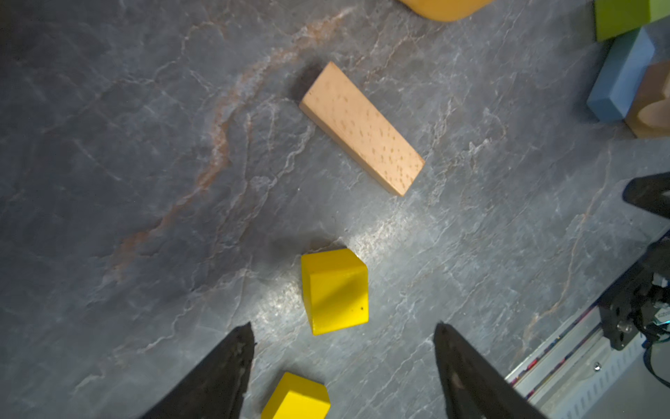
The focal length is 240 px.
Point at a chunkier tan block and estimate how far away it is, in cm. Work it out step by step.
Position in the image: (336, 105)
Endpoints: (314, 83), (414, 179)
Span in pixels = √((414 − 314)² + (179 − 83)²) = 139 px
Physical span ≈ 7.4 cm
Distance from the camera = focal length × physical span / span in pixels = 240 × 7.4 / 139 = 12.8 cm
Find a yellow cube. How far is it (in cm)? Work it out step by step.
Position in the image: (298, 400)
Endpoints: (271, 395), (328, 395)
Span in pixels = 328 − 271 = 57 px
Physical span ≈ 3.5 cm
Distance from the camera = focal length × physical span / span in pixels = 240 × 3.5 / 57 = 14.7 cm
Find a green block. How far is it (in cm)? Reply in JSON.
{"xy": [610, 27], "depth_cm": 17.9}
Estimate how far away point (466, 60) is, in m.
0.16
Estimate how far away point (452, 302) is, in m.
0.18
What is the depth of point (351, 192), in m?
0.14
